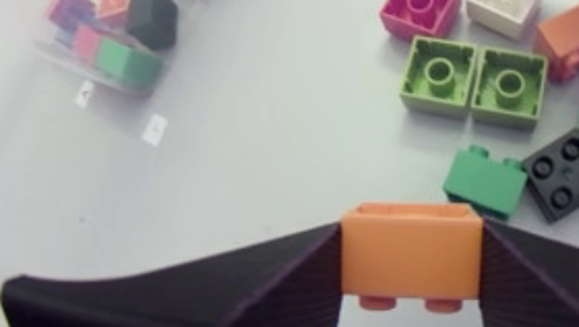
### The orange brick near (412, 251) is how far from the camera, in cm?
Maybe 9.8 cm.

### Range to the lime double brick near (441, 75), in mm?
Roughly 217 mm from the viewpoint.

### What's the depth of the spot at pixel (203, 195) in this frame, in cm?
Somewhere near 26.7 cm.

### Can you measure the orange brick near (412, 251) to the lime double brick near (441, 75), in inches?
~5.6 in

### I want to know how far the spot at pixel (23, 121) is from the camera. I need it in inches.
Its depth is about 14.1 in.

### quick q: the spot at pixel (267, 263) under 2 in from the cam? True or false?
False

